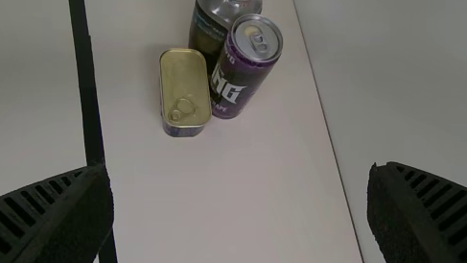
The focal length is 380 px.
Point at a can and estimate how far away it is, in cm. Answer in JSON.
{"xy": [250, 54], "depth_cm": 36.7}
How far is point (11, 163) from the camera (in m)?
0.404
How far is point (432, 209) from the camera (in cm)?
8.8
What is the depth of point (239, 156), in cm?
49.2
